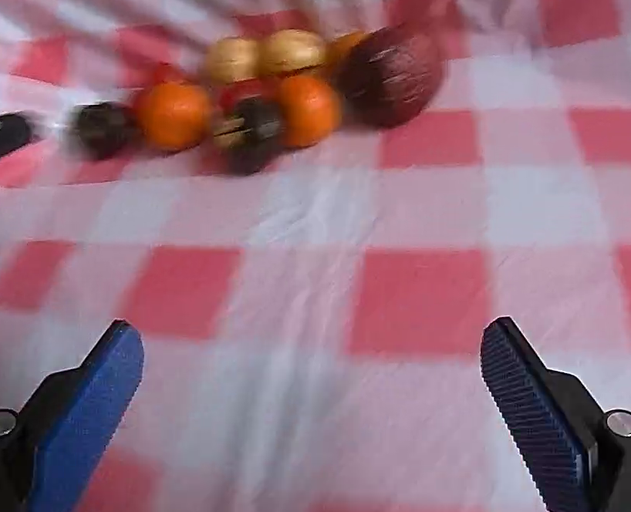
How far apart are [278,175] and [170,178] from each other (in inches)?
2.85

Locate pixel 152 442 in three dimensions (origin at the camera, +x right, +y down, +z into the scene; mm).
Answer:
(-62, 73, 167)

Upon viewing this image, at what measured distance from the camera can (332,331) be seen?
0.610ft

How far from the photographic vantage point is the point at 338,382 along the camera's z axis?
6.71 inches

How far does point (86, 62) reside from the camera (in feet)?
1.179

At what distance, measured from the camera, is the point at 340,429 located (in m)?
0.158

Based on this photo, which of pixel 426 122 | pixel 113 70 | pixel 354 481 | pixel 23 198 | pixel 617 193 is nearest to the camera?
pixel 354 481

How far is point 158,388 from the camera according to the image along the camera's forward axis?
183 millimetres

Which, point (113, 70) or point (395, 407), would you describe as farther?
point (113, 70)

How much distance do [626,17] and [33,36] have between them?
489 mm

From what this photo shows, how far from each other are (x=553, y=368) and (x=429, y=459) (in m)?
0.055

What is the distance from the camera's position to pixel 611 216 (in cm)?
18.8

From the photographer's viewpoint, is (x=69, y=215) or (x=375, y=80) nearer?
(x=375, y=80)

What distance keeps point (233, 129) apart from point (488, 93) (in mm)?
158

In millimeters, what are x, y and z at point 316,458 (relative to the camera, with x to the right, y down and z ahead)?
(0, 69, 152)

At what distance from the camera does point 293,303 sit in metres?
0.199

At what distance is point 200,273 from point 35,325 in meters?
0.099

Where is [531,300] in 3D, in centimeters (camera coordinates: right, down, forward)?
(8.4, 1.9, 17.3)

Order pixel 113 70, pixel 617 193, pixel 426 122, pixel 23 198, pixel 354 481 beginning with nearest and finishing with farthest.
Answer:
pixel 354 481
pixel 617 193
pixel 426 122
pixel 23 198
pixel 113 70

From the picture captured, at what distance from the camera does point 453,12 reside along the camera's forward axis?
283 mm

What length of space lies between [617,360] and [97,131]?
334mm

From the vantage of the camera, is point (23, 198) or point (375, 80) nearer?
point (375, 80)

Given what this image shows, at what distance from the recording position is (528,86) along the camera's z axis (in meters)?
0.265
